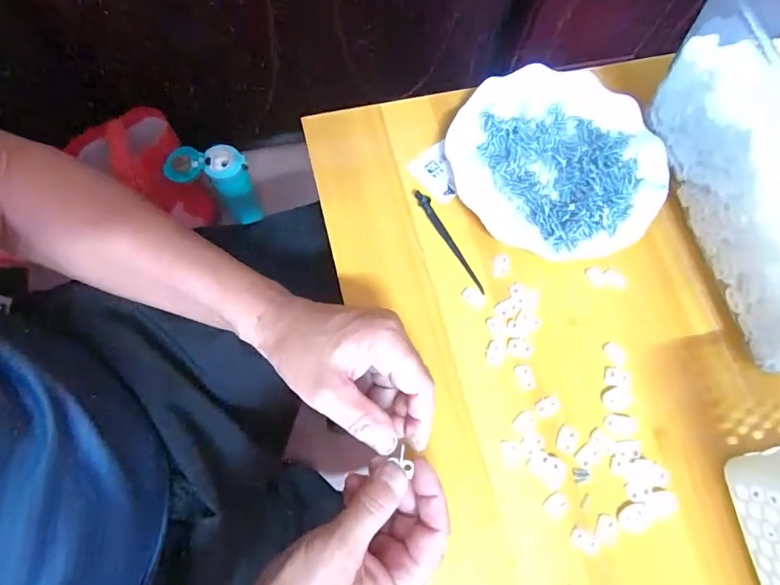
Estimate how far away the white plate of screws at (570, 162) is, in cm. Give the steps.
Edge pixels: (446, 159), (668, 159)
Real size ≈ 19.6 cm
Size in pixels = 668 - 446 = 222 px
Focal length ≈ 450 px
Depth = focal length · real size / size in pixels = 450 · 19.6 / 222 = 39.7 cm
